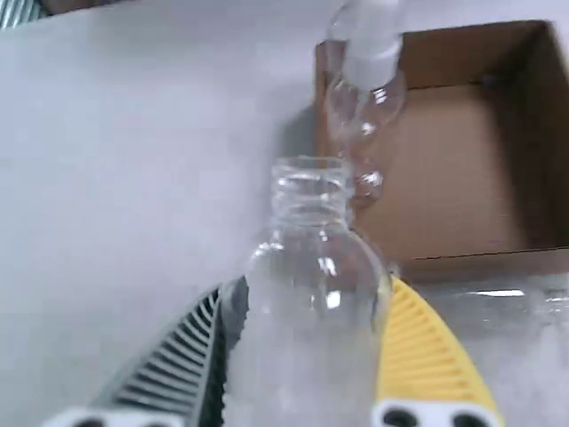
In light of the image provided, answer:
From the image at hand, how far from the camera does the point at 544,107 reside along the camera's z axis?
0.274 metres

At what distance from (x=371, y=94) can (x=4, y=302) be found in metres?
0.276

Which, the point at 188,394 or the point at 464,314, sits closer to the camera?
the point at 188,394

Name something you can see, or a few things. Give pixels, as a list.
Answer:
- uncapped clear plastic bottle (311, 258)

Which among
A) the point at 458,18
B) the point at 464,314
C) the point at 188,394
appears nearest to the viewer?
the point at 188,394

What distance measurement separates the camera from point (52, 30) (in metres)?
0.387

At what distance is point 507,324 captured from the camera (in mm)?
233

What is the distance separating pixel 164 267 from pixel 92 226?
0.067 meters

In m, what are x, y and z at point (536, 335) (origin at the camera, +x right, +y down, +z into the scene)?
(0.143, 0.069, 0.229)

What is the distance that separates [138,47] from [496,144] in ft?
1.013

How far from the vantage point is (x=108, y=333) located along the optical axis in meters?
0.258

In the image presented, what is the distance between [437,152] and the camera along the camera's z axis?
0.285 metres

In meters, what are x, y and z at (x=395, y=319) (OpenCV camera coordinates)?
(0.036, 0.034, 0.131)

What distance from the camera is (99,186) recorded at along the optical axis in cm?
30.7

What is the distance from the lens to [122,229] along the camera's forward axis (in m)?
0.289

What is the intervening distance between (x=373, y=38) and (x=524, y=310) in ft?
0.577

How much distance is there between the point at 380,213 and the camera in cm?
27.1

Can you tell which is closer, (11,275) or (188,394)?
(188,394)
